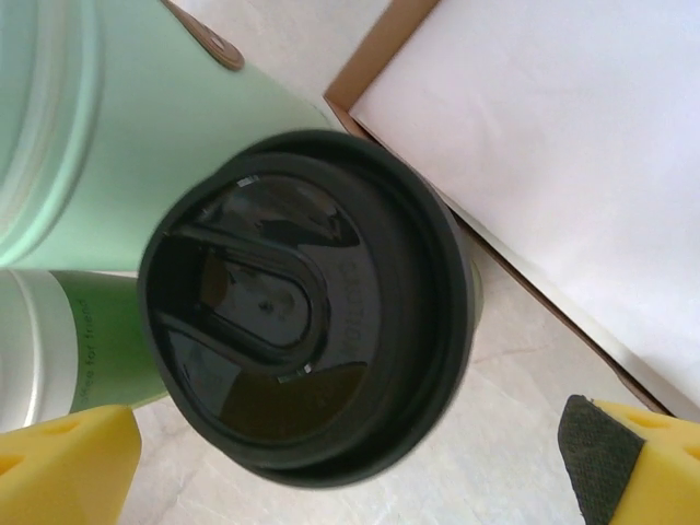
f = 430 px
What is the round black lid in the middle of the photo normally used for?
It is used to cover a drink cup so the drink doesn't spill.

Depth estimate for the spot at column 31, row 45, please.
9.8cm

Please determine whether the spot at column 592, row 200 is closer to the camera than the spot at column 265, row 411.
No

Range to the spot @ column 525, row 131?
14.8cm

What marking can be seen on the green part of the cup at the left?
It has a line of small, dark printed lettering.

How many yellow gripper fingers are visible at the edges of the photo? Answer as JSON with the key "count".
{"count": 2}

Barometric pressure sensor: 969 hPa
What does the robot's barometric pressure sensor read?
The barometric pressure sensor reads 969 hPa.

